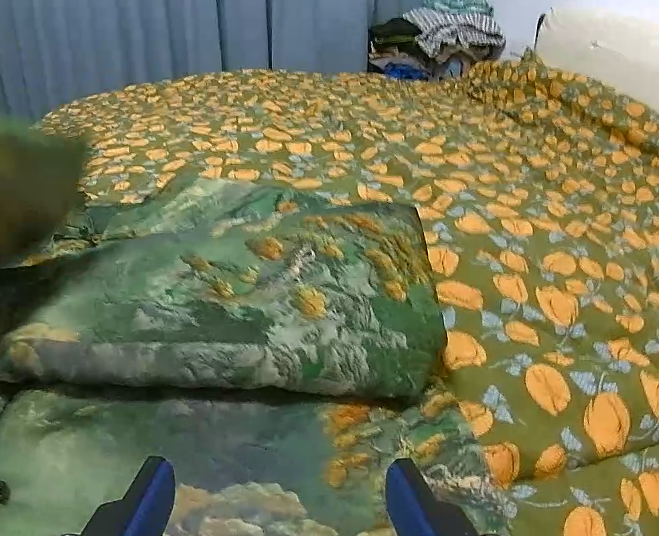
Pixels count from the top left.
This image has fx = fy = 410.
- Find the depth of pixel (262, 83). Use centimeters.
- I'd estimate 126.7 cm.
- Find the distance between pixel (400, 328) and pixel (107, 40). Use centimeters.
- Best guess: 237.1 cm.
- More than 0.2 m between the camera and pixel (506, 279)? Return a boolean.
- True
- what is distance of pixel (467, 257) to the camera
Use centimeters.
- It's roughly 39.3 cm from the lens.
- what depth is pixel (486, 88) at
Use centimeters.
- Estimated at 122.8 cm.
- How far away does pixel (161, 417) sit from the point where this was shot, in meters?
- 0.183 m, roughly.
